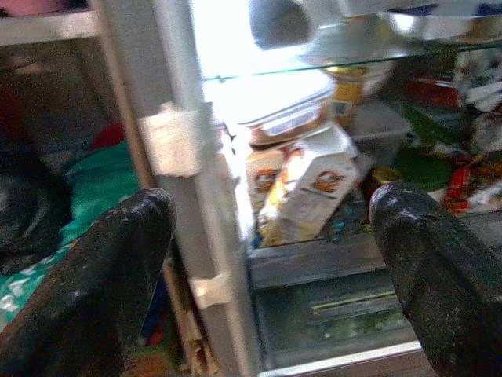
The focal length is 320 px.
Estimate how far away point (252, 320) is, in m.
0.46
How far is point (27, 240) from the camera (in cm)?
45.5
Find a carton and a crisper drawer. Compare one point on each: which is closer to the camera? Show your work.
Carton: at (318, 176), depth: about 39.9 cm
Crisper drawer: at (311, 322), depth: about 49.1 cm
Compare the depths: 39.9 < 49.1
Closer to the camera: carton
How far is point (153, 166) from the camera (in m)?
0.20
